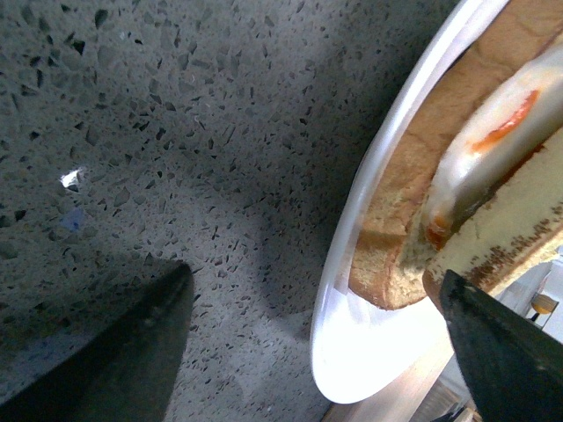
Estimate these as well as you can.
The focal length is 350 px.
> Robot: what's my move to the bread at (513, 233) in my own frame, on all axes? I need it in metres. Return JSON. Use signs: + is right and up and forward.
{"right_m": 0.054, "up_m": 0.018, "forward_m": 0.002}
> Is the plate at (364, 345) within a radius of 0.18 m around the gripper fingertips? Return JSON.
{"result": true}
